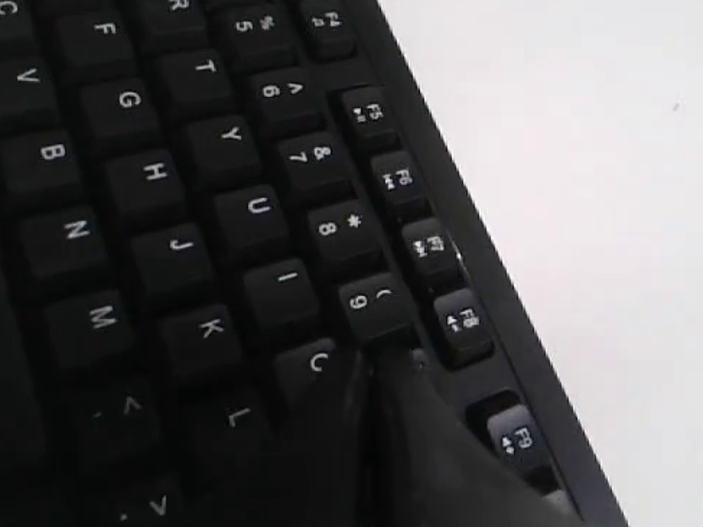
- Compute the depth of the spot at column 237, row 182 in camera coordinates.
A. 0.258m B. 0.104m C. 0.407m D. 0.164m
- D
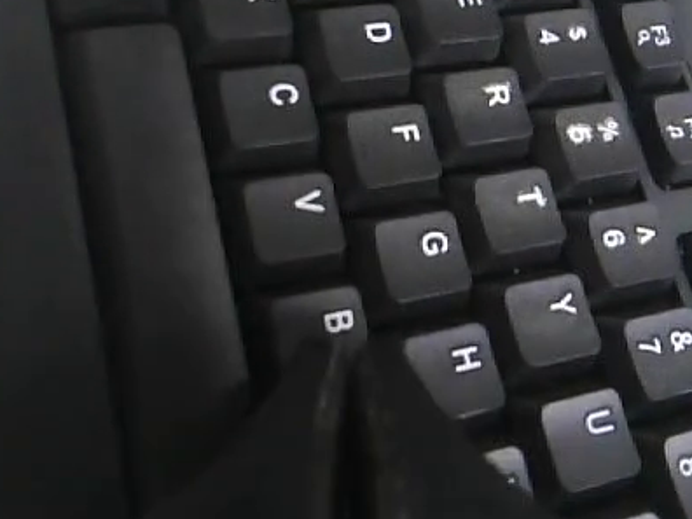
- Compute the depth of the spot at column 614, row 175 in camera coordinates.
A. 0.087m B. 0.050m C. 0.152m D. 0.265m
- C
